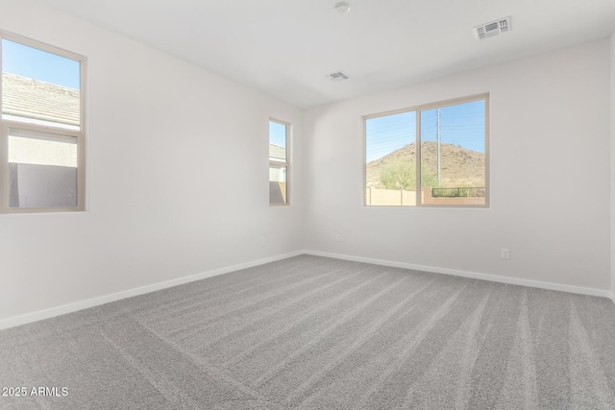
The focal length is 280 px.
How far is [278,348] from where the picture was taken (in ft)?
6.52

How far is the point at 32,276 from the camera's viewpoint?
2.46 m

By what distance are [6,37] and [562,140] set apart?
555cm

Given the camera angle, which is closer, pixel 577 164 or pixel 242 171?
pixel 577 164

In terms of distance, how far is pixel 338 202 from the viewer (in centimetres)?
507

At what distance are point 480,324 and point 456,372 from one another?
0.87 meters

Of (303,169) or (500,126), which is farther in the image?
(303,169)

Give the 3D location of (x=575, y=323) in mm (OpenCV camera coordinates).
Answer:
(2233, 986, 2367)

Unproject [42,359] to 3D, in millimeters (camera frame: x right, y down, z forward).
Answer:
(-1711, 1000, 1833)

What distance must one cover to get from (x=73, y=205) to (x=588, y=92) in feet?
18.0

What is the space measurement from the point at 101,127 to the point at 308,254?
370 centimetres

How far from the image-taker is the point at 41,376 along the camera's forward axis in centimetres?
165

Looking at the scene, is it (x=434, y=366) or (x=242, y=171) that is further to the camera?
(x=242, y=171)

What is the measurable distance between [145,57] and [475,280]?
4.79 m

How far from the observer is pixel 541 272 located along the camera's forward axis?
3.35 m

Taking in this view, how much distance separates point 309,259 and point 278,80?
9.60 feet

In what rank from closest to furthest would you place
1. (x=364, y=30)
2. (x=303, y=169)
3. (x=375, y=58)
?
(x=364, y=30) < (x=375, y=58) < (x=303, y=169)

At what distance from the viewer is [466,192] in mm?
3914

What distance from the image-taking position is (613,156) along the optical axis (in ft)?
9.55

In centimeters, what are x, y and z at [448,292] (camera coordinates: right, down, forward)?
(158, 98, 319)

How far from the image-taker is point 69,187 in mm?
2740

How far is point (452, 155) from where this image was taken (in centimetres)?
404

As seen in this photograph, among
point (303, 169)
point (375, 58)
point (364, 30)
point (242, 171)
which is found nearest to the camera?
point (364, 30)
